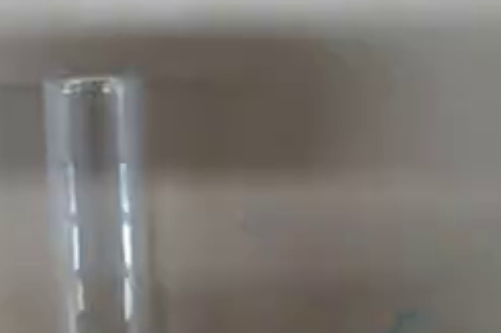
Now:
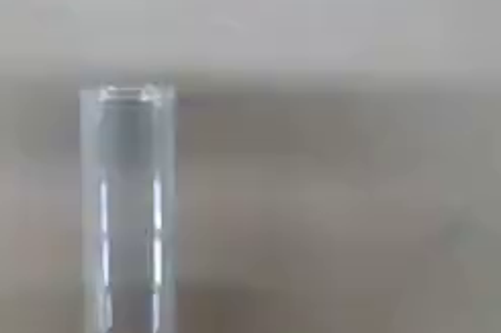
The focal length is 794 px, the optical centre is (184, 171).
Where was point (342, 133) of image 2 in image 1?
[193, 163]
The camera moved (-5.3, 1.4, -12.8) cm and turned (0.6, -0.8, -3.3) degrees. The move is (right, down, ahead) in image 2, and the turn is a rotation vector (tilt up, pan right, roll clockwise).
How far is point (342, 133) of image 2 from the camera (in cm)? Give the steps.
Match in image 1: (193, 163)
Lens distortion: small
With the camera's turn undone = (193, 163) rotated by (-0.6, 0.8, 3.3) degrees = (204, 172)
Disparity in x = 204 - 342 = -138 px
Pixels from centre = 204 - 184 = 20 px
Depth = (focal length * move right - pixels from centre * move ahead) / disparity = (794 * (-5.3) - 20 * (-12.8)) / (-138) = (-4208.2 - (-256)) / (-138) = -3952.2 / (-138) = 28.6 cm
